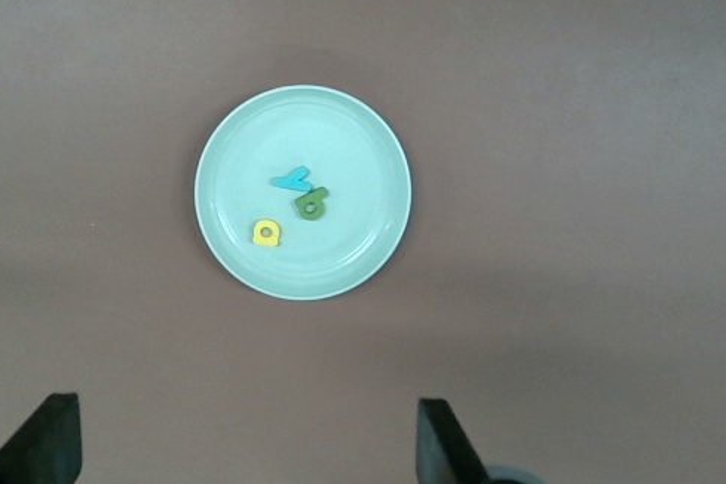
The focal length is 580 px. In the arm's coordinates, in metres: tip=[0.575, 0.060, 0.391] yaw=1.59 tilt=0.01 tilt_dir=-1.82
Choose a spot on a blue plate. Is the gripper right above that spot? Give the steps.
Blue plate: pixel (293, 138)
Going straight down, the gripper lands at: (282, 218)
Gap right in the picture ≈ 0.011 m
Gap up in the picture ≈ 0.075 m
Picture right, in the arm's axes = (cos(yaw), sin(yaw)) = (cos(1.59), sin(1.59)) = (-0.019, 1.000)
Picture up, in the arm's axes = (-sin(yaw), cos(yaw)) = (-1.000, -0.019)
Move = gap right * picture right + gap up * picture up = 0.011 * (-0.019, 1.000) + 0.075 * (-1.000, -0.019) = (-0.075, 0.010) m
Goal = tip + move = (0.575, 0.060) + (-0.075, 0.010) = (0.500, 0.070) m
Distance to move = sqrt((-0.075)^2 + 0.010^2) = 0.076 m
Lined up (within 0.02 m)? 0.076 >= 0.02, so no
